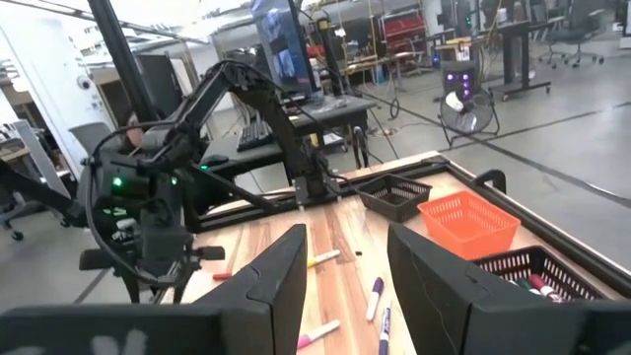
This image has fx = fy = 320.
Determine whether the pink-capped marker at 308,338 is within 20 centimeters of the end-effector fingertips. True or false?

false

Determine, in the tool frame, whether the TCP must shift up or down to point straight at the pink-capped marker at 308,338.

down

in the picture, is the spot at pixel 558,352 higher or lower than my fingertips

lower

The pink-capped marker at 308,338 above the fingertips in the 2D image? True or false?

false

